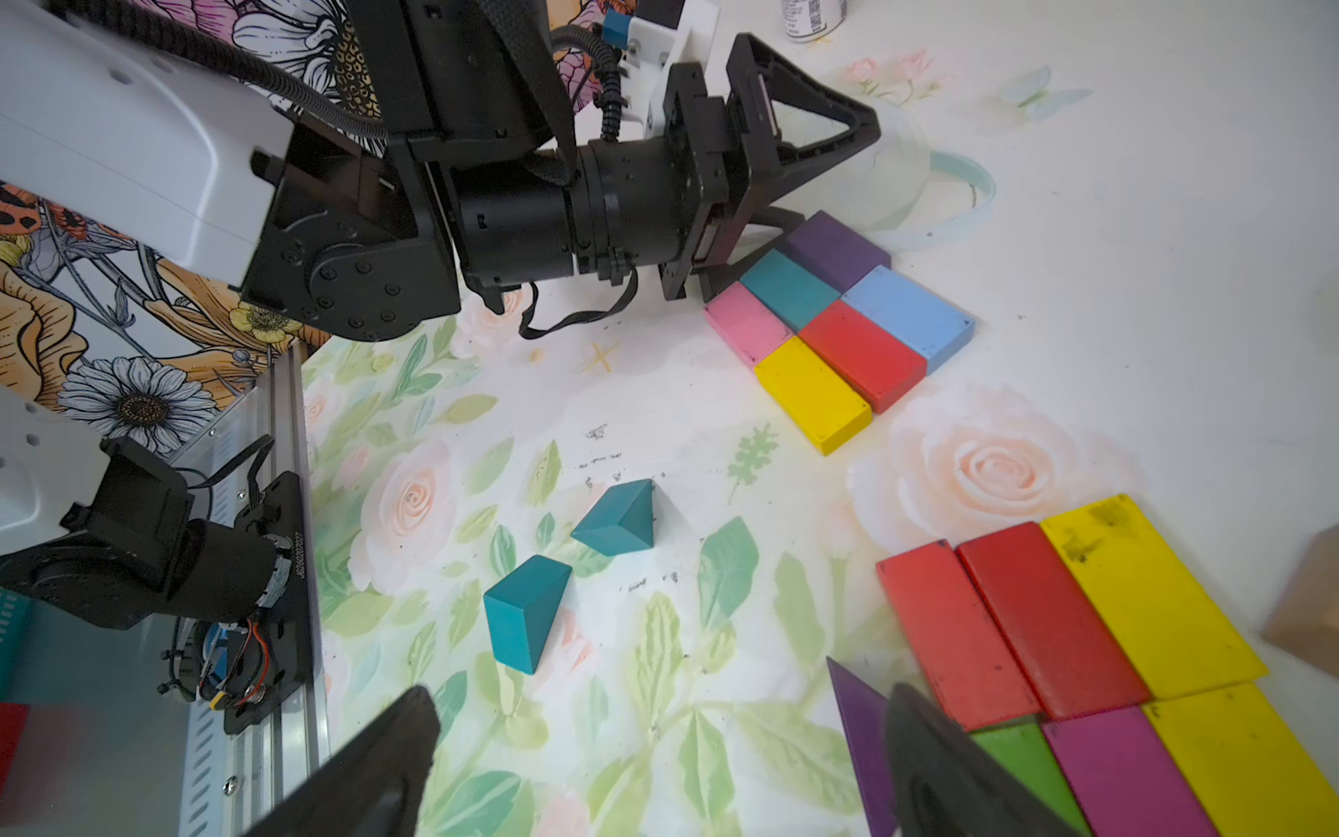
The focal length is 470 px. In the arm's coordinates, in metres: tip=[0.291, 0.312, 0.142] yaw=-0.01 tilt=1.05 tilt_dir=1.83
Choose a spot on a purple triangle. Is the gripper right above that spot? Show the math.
Purple triangle: pixel (862, 707)
Spot straight below the gripper: (785, 719)
Gap right in the image ~ 0.033 m
Gap up in the image ~ 0.003 m
Image right, in the arm's axes = (cos(yaw), sin(yaw)) = (cos(-0.01), sin(-0.01)) = (1.000, -0.010)
Image up, in the arm's axes = (-sin(yaw), cos(yaw)) = (0.010, 1.000)
Move = gap right * image right + gap up * image up = 0.033 * (1.000, -0.010) + 0.003 * (0.010, 1.000) = (0.033, 0.003) m
New position = tip + move = (0.291, 0.312) + (0.033, 0.003) = (0.324, 0.315) m
Distance to move = sqrt(0.033**2 + 0.003**2) = 0.033 m
Lined up (within 0.02 m)? 0.033 >= 0.02, so no
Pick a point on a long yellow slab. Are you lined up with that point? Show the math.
Long yellow slab: pixel (820, 402)
Spot straight below the gripper: (785, 719)
Gap right in the image ~ 0.037 m
Gap up in the image ~ 0.131 m
Image right, in the arm's axes = (cos(yaw), sin(yaw)) = (cos(-0.01), sin(-0.01)) = (1.000, -0.010)
Image up, in the arm's axes = (-sin(yaw), cos(yaw)) = (0.010, 1.000)
Move = gap right * image right + gap up * image up = 0.037 * (1.000, -0.010) + 0.131 * (0.010, 1.000) = (0.038, 0.131) m
New position = tip + move = (0.291, 0.312) + (0.038, 0.131) = (0.329, 0.443) m
Distance to move = sqrt(0.038**2 + 0.131**2) = 0.136 m
Lined up (within 0.02 m)? 0.136 >= 0.02, so no
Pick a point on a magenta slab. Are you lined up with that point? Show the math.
Magenta slab: pixel (1127, 782)
Spot straight below the gripper: (785, 719)
Gap right in the image ~ 0.105 m
Gap up in the image ~ -0.016 m
Image right, in the arm's axes = (cos(yaw), sin(yaw)) = (cos(-0.01), sin(-0.01)) = (1.000, -0.010)
Image up, in the arm's axes = (-sin(yaw), cos(yaw)) = (0.010, 1.000)
Move = gap right * image right + gap up * image up = 0.105 * (1.000, -0.010) + (-0.016) * (0.010, 1.000) = (0.105, -0.017) m
New position = tip + move = (0.291, 0.312) + (0.105, -0.017) = (0.396, 0.295) m
Distance to move = sqrt(0.105**2 + (-0.017)**2) = 0.106 m
Lined up (within 0.02 m)? 0.106 >= 0.02, so no
